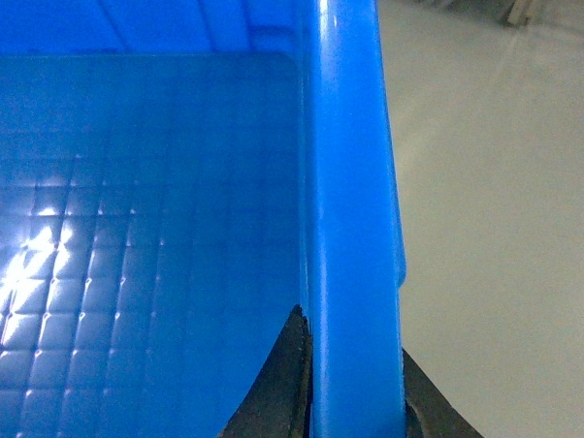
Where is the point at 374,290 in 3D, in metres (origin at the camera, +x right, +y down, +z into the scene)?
(0.016, 0.013, 0.072)

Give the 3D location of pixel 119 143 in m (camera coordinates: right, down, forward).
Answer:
(-0.116, -0.051, 0.264)

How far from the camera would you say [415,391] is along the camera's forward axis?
6.6cm

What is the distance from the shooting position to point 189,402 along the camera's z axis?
0.697ft

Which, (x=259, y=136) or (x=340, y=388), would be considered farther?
(x=259, y=136)

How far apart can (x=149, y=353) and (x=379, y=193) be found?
0.19 meters

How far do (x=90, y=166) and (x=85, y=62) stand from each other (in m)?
0.08

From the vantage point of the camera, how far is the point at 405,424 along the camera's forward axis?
0.211 ft

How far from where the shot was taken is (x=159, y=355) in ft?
0.72

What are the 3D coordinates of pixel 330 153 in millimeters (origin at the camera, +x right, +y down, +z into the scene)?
(8, -14, 80)

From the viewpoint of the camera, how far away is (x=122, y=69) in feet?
0.91

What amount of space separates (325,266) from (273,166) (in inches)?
7.62

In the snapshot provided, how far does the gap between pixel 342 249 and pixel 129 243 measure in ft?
0.67

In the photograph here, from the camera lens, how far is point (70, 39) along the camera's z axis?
0.28m

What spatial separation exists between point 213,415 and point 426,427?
184mm

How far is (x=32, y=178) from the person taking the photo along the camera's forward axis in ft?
0.85

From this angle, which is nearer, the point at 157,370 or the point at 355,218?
the point at 355,218

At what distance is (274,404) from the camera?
0.06 meters

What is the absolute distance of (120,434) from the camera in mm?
208

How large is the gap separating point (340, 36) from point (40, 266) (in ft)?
0.78
